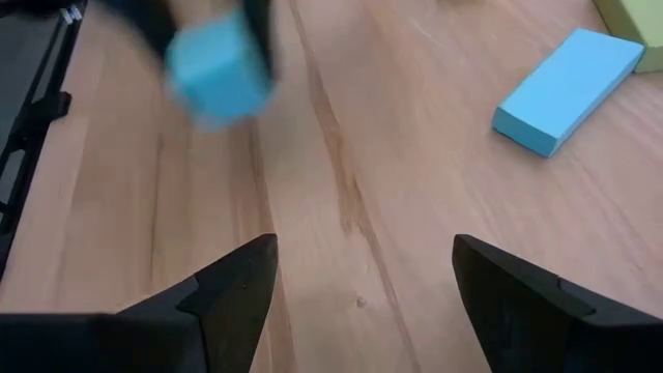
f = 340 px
I need to point straight at the light blue block near (572, 82). How much left/right, how much up/down, in meters? A rough figure will do. Digits only. Count right and down as positive.
+0.09, -0.05
Give me the depth of the light blue block near (572, 82). (in meters) A rough figure will do. Digits only.
0.15
